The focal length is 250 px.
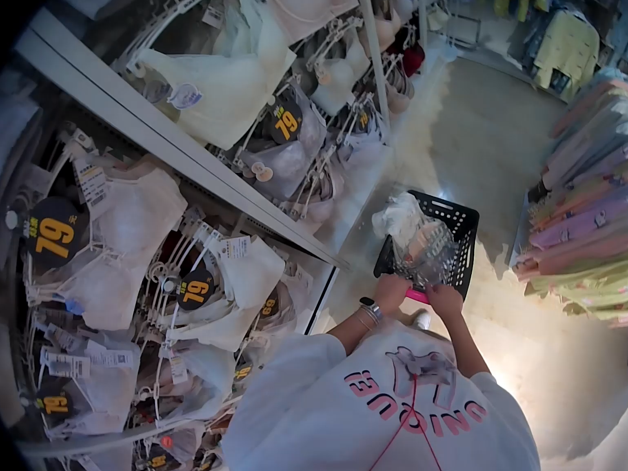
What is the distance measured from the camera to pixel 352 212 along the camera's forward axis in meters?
1.175

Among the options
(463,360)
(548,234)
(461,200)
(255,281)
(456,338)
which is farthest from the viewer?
(461,200)

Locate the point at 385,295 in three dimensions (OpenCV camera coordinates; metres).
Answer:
(0.164, 0.139, 0.551)

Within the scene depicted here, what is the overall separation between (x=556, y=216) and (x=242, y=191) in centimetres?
102.5

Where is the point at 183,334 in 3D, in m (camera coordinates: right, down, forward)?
(-0.297, 0.215, 0.475)

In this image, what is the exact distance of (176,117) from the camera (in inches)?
12.51

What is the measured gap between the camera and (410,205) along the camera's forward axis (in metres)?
1.032

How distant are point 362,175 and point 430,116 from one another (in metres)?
0.979

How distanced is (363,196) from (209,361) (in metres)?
0.945

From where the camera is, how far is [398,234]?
1009mm

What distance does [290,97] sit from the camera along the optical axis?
0.570 m

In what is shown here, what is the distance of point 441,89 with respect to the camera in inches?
62.74

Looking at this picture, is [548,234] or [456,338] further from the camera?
[548,234]

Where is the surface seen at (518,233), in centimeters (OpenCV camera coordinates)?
(127.3, -2.7, 119.1)

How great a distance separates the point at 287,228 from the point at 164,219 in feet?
1.157

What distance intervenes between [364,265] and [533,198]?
1.152 m

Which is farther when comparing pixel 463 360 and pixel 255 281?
pixel 255 281

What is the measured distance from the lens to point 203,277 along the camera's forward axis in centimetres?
48.8

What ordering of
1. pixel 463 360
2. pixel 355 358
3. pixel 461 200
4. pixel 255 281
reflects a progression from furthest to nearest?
pixel 461 200 → pixel 255 281 → pixel 463 360 → pixel 355 358

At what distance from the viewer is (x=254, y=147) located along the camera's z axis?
594 millimetres

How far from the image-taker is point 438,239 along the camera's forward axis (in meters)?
1.172

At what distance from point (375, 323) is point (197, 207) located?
1.747ft

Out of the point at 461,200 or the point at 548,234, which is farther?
the point at 461,200
